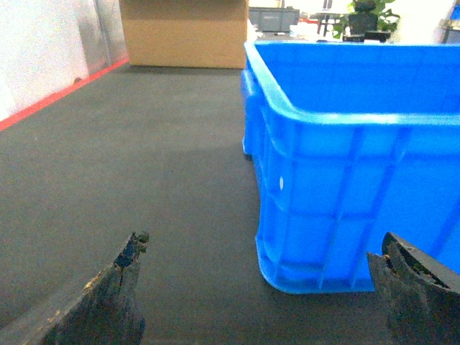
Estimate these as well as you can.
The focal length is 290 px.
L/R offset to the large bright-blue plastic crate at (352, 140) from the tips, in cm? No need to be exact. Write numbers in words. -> right six centimetres
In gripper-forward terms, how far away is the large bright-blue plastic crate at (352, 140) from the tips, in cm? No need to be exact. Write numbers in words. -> nine centimetres
